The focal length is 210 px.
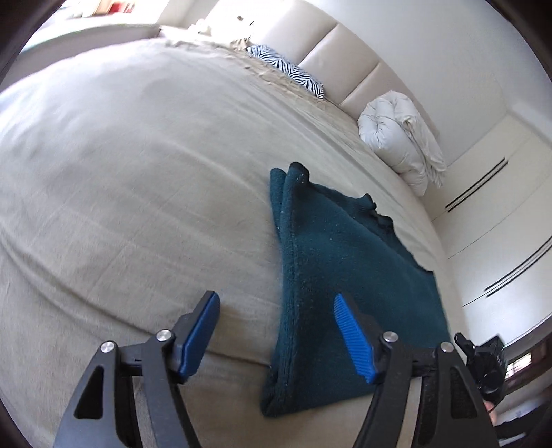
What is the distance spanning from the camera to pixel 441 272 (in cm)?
60.3

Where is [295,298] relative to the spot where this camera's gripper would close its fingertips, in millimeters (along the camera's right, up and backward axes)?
(15, -8, -10)

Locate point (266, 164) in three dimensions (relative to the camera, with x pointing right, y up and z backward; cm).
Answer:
(-0.9, 8.2, -23.0)

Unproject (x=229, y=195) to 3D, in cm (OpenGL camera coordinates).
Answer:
(-3.6, 3.3, -16.7)

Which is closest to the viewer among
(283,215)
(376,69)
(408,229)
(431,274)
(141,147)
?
(141,147)

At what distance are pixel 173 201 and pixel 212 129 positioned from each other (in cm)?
11.9

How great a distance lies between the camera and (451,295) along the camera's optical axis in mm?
589

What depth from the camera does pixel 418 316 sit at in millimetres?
259

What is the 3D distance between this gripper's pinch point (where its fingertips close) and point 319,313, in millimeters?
44

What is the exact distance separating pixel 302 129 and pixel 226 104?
194mm

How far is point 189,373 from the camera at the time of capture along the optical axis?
5.9 centimetres

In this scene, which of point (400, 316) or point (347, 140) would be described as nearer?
point (400, 316)

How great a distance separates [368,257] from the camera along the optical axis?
0.780ft

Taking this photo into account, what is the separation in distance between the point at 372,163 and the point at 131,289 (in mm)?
855

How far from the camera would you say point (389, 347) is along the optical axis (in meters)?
0.065

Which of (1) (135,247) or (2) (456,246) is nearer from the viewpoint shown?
(1) (135,247)

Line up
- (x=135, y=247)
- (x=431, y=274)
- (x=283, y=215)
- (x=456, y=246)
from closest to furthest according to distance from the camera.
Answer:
(x=135, y=247), (x=283, y=215), (x=431, y=274), (x=456, y=246)

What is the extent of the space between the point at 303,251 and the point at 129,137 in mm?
173

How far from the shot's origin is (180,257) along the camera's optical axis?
0.114 m

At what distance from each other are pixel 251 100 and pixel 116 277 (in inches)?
14.67

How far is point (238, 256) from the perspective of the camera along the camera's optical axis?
14.2cm

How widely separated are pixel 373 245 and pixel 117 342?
28.3 centimetres

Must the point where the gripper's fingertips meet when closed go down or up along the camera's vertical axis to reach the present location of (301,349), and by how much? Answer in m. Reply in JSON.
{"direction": "down", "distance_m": 0.039}

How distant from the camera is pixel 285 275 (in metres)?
0.147

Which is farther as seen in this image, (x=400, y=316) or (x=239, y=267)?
(x=400, y=316)

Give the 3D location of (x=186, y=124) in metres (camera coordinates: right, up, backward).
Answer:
(-0.090, 0.114, -0.180)

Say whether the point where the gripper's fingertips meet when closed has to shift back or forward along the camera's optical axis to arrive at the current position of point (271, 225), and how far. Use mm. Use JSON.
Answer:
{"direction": "forward", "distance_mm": 49}
